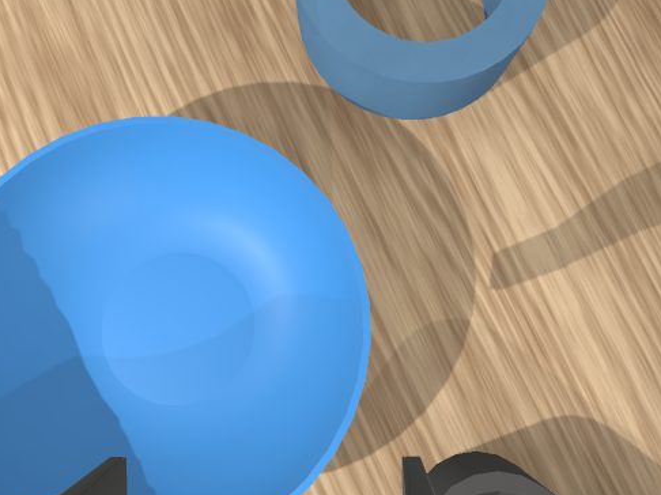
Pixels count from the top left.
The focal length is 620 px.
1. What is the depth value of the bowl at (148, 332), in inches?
11.1 inches.
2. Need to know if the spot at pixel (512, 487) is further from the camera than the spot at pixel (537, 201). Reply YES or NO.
NO.
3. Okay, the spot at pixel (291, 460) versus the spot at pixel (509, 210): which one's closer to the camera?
The spot at pixel (291, 460).
